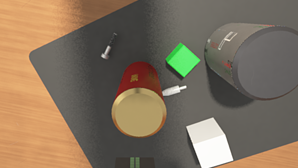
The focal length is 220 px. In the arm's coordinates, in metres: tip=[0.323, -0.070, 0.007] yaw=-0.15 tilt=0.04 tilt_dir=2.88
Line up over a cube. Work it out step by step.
Cube: pixel (182, 59)
Where the gripper would land: (137, 111)
Gap right in the picture ≈ 0.057 m
Gap up in the picture ≈ 0.029 m
Picture right, in the arm's axes = (cos(yaw), sin(yaw)) = (cos(-0.15), sin(-0.15)) = (0.989, -0.149)
Picture up, in the arm's axes = (-sin(yaw), cos(yaw)) = (0.149, 0.989)
Move = gap right × picture right + gap up × picture up = 0.057 × (0.989, -0.149) + 0.029 × (0.149, 0.989) = (0.061, 0.020) m
Target = tip + move = (0.323, -0.070) + (0.061, 0.020) = (0.384, -0.050) m
Length of the move = √(0.061² + 0.020²) = 0.064 m
Already lined up (within 0.02 m)? 0.064 ≥ 0.02, so no
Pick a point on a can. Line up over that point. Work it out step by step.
Can: pixel (139, 102)
Where the gripper would land: (137, 111)
Gap right in the picture ≈ 0.002 m
Gap up in the picture ≈ 0.009 m
Picture right, in the arm's axes = (cos(yaw), sin(yaw)) = (cos(-0.15), sin(-0.15)) = (0.989, -0.149)
Picture up, in the arm's axes = (-sin(yaw), cos(yaw)) = (0.149, 0.989)
Move = gap right × picture right + gap up × picture up = 0.002 × (0.989, -0.149) + 0.009 × (0.149, 0.989) = (0.003, 0.009) m
Target = tip + move = (0.323, -0.070) + (0.003, 0.009) = (0.326, -0.061) m
Length of the move = √(0.003² + 0.009²) = 0.009 m
Already lined up (within 0.02 m)? 0.009 < 0.02, so yes
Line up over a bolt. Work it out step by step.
Bolt: pixel (109, 47)
Where the gripper would land: (137, 111)
Gap right in the picture ≈ -0.044 m
Gap up in the picture ≈ 0.043 m
Picture right, in the arm's axes = (cos(yaw), sin(yaw)) = (cos(-0.15), sin(-0.15)) = (0.989, -0.149)
Picture up, in the arm's axes = (-sin(yaw), cos(yaw)) = (0.149, 0.989)
Move = gap right × picture right + gap up × picture up = -0.044 × (0.989, -0.149) + 0.043 × (0.149, 0.989) = (-0.037, 0.049) m
Target = tip + move = (0.323, -0.070) + (-0.037, 0.049) = (0.286, -0.021) m
Length of the move = √((-0.037)² + 0.049²) = 0.061 m
Already lined up (within 0.02 m)? 0.061 ≥ 0.02, so no
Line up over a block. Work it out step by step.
Block: pixel (209, 143)
Where the gripper would land: (137, 111)
Gap right in the picture ≈ 0.099 m
Gap up in the picture ≈ -0.083 m
Picture right, in the arm's axes = (cos(yaw), sin(yaw)) = (cos(-0.15), sin(-0.15)) = (0.989, -0.149)
Picture up, in the arm's axes = (-sin(yaw), cos(yaw)) = (0.149, 0.989)
Move = gap right × picture right + gap up × picture up = 0.099 × (0.989, -0.149) + (-0.083) × (0.149, 0.989) = (0.086, -0.097) m
Target = tip + move = (0.323, -0.070) + (0.086, -0.097) = (0.409, -0.167) m
Length of the move = √(0.086² + (-0.097)²) = 0.130 m
Already lined up (within 0.02 m)? 0.130 ≥ 0.02, so no
